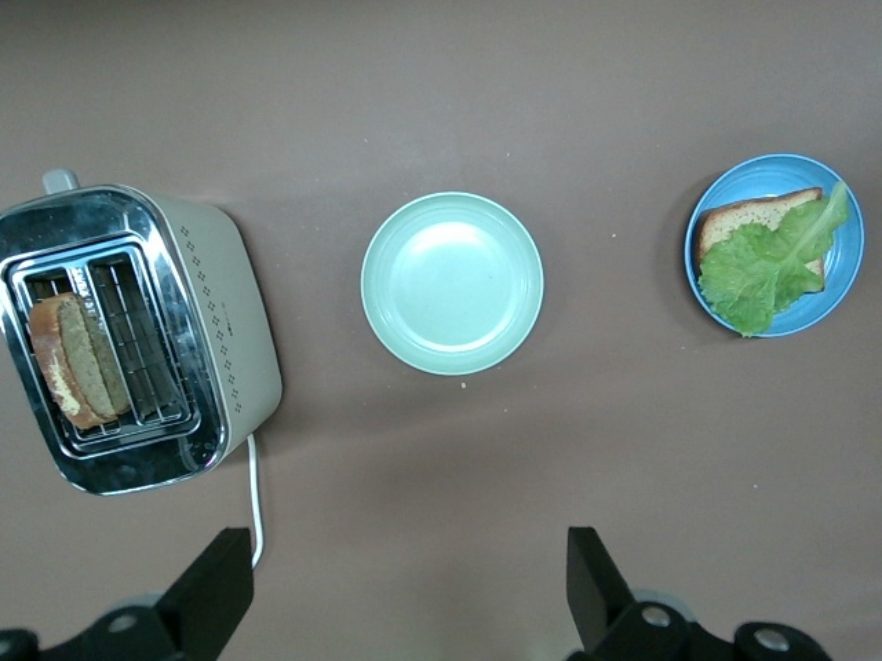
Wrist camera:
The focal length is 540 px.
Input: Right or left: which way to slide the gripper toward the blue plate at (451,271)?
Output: Right, judging by the image.
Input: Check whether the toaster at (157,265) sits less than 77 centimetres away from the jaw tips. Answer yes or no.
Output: yes
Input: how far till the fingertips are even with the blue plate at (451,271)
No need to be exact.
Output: About 44 centimetres along the axis.
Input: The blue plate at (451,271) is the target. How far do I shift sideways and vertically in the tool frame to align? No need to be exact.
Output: The gripper should go 2 centimetres to the right and 10 centimetres up.
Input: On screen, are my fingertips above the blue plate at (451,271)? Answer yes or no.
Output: No.
